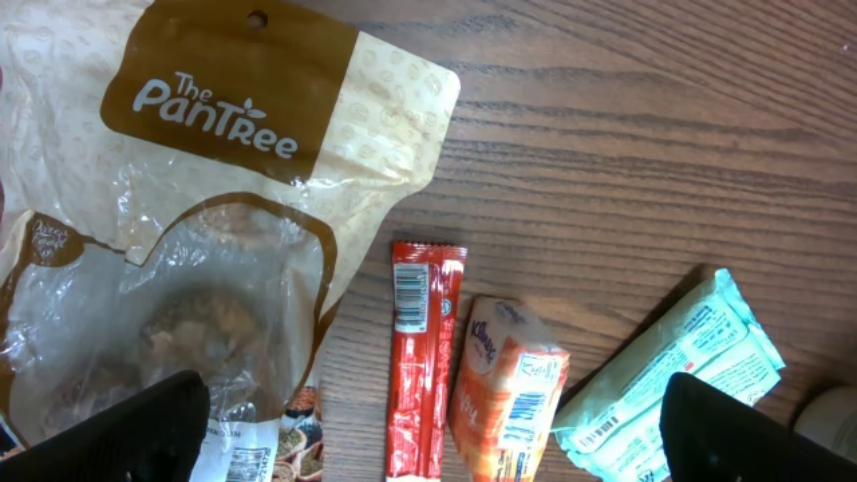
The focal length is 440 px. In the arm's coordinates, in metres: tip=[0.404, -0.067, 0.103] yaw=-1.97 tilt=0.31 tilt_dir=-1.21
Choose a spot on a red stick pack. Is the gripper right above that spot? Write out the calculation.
Red stick pack: at (426, 263)
Spot straight below the gripper: (372, 258)
Offset right in the image ≈ 0.023 m
Offset up in the image ≈ -0.001 m
Image right, in the arm's axes = (cos(yaw), sin(yaw)) = (cos(-1.97), sin(-1.97)) = (-0.389, -0.921)
Image up, in the arm's axes = (-sin(yaw), cos(yaw)) = (0.921, -0.389)
Move = offset right * image right + offset up * image up = 0.023 * (-0.389, -0.921) + (-0.001) * (0.921, -0.389) = (-0.010, -0.021) m
Goal = tip + move = (0.404, -0.067) + (-0.010, -0.021) = (0.394, -0.088) m
Length of the move = sqrt((-0.010)^2 + (-0.021)^2) = 0.023 m
Lined up (within 0.02 m)? 0.023 >= 0.02, so no
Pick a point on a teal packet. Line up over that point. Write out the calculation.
Teal packet: at (706, 342)
Spot straight below the gripper: (372, 258)
Offset right in the image ≈ 0.169 m
Offset up in the image ≈ -0.047 m
Image right, in the arm's axes = (cos(yaw), sin(yaw)) = (cos(-1.97), sin(-1.97)) = (-0.389, -0.921)
Image up, in the arm's axes = (-sin(yaw), cos(yaw)) = (0.921, -0.389)
Move = offset right * image right + offset up * image up = 0.169 * (-0.389, -0.921) + (-0.047) * (0.921, -0.389) = (-0.109, -0.137) m
Goal = tip + move = (0.404, -0.067) + (-0.109, -0.137) = (0.295, -0.204) m
Length of the move = sqrt((-0.109)^2 + (-0.137)^2) = 0.175 m
Already lined up (within 0.02 m)? 0.175 >= 0.02, so no
